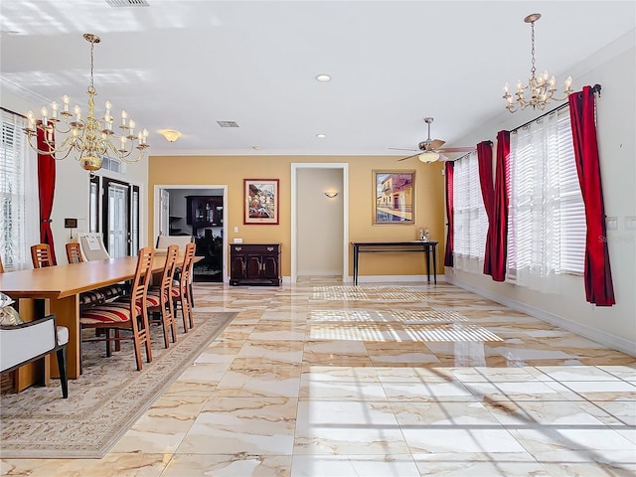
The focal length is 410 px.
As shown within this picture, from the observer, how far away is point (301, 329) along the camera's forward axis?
14.9ft

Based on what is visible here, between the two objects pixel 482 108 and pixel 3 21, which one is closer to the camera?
pixel 3 21

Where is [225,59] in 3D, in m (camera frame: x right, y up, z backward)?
(-0.93, 1.80, -4.10)

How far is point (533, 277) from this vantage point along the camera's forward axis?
500 cm

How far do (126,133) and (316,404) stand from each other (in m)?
6.42

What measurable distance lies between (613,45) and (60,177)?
22.0ft

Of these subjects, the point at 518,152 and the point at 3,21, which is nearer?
the point at 3,21

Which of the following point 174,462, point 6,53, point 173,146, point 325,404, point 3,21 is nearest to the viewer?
point 174,462

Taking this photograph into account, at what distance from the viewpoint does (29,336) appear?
2330 mm

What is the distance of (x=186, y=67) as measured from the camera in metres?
4.29

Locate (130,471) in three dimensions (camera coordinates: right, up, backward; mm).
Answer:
(-836, -1040, -1821)

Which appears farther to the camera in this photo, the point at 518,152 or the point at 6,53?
the point at 518,152

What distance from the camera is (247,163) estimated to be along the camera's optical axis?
861 cm

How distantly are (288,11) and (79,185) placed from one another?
15.2 ft

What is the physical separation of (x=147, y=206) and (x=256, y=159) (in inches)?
98.3

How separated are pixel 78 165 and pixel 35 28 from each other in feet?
9.92

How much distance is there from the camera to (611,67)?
149 inches

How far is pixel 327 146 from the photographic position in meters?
8.18

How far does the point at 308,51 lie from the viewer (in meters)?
3.91

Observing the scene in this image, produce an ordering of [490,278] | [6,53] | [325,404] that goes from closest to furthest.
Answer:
[325,404]
[6,53]
[490,278]

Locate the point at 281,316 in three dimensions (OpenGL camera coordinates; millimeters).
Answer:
(-467, -1005, -5258)

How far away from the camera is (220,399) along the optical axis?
8.55 ft

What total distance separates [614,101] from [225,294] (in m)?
5.95
